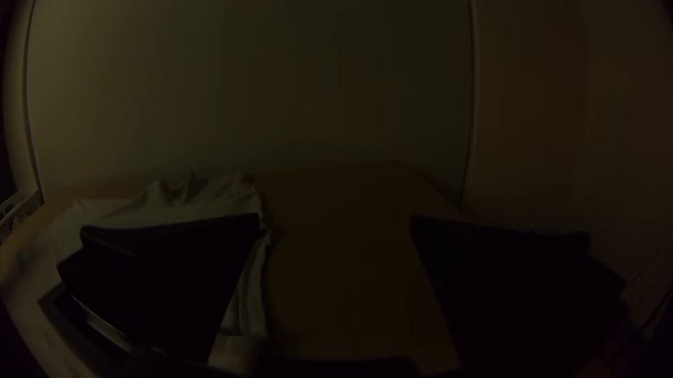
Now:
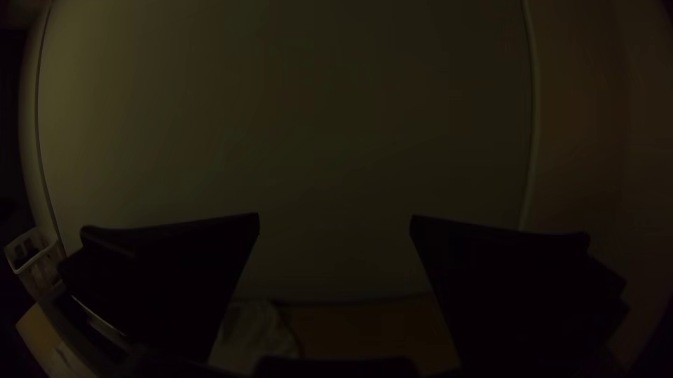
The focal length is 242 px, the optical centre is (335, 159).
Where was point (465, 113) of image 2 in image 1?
[403, 0]
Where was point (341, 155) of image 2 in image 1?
[300, 24]
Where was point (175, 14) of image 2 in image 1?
out of view
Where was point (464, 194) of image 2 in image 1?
[410, 65]
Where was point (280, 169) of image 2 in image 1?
[250, 38]
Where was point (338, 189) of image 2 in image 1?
[298, 51]
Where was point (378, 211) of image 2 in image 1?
[333, 72]
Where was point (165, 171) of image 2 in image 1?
[151, 59]
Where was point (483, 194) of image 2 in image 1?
[429, 68]
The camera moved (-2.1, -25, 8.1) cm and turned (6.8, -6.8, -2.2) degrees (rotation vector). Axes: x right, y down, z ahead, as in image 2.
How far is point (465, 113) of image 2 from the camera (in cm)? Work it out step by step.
Match in image 1: (403, 0)
Lens distortion: too large to triangulate
Depth ≈ 45.1 cm
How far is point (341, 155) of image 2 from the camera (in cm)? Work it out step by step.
Match in image 1: (300, 24)
Lens distortion: too large to triangulate
Depth ≈ 46.0 cm
